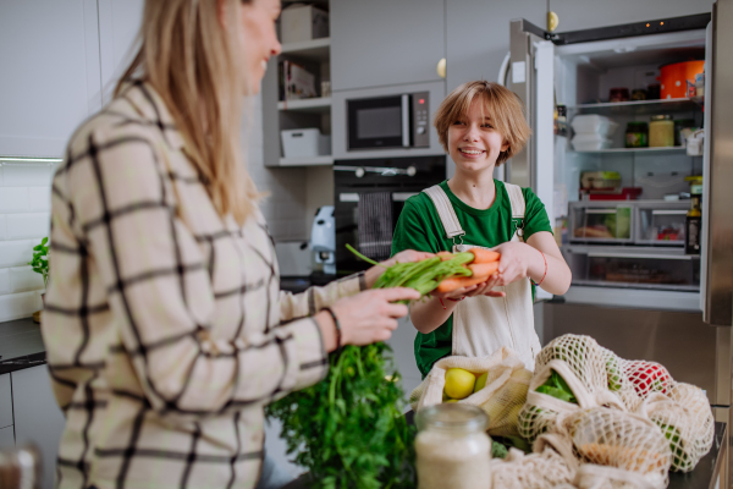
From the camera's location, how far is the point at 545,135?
247cm

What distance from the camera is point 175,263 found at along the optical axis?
68cm

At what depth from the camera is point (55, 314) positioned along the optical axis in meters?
0.75

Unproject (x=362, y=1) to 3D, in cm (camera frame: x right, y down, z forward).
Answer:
(-2, -127, 330)

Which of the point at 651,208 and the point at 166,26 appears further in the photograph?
the point at 651,208

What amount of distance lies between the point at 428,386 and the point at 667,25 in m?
1.89

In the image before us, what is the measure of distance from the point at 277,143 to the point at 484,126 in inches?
92.9

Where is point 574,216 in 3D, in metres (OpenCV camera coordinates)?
(0.97, -0.13, 2.92)

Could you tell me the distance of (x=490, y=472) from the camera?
90 centimetres

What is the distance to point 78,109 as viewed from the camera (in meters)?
2.31

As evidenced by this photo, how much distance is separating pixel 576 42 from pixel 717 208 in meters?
0.86

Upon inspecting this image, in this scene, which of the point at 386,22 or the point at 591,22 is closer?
the point at 591,22

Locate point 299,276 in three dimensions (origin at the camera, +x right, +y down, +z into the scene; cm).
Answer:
(-39, 19, 366)

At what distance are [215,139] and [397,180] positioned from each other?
2587mm

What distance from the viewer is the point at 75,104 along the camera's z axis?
7.50ft

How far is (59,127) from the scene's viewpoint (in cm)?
224

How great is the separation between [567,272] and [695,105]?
66.0 inches

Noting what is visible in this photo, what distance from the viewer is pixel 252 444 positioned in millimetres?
827

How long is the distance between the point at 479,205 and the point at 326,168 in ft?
8.49

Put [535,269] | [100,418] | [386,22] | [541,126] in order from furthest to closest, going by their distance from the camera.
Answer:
[386,22], [541,126], [535,269], [100,418]

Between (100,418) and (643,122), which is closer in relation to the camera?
(100,418)

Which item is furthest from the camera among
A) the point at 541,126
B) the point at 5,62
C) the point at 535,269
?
the point at 541,126

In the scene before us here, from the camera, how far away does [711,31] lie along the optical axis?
2.18 m
